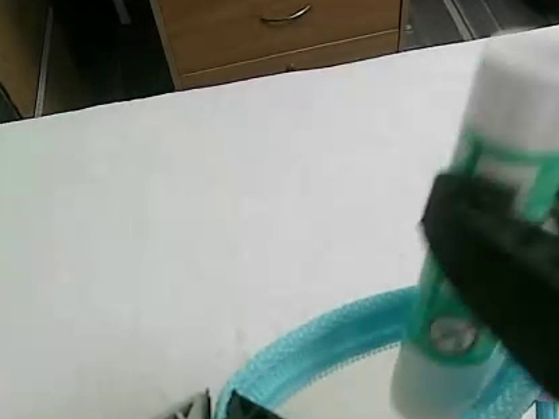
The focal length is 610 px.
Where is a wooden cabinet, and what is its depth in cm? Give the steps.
Location: (275, 6)
Endpoints: (158, 24), (403, 24)
Size in the image = 403 − 158 = 245 px
Physical size ≈ 49.4 cm
Depth = focal length × physical size / size in the image = 610 × 49.4 / 245 = 123.0 cm
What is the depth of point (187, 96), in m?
0.455
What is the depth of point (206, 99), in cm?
45.2
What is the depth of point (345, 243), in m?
0.375
